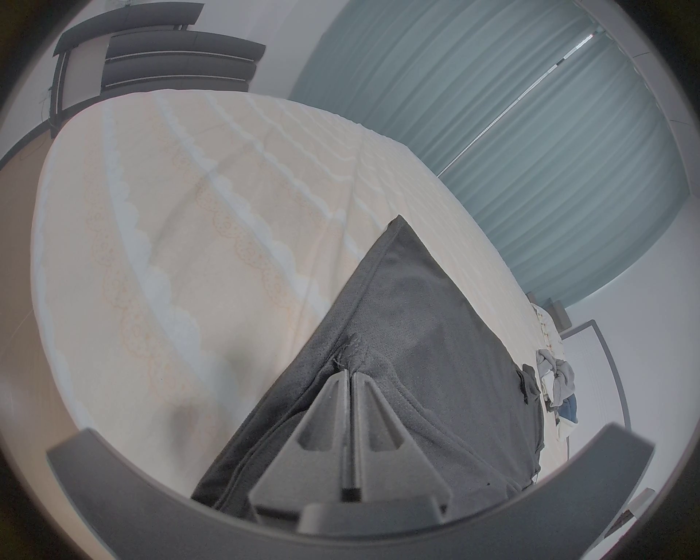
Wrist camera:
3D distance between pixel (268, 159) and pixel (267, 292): 15.8 centimetres
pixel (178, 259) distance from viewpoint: 8.4 centimetres
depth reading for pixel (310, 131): 28.5 centimetres
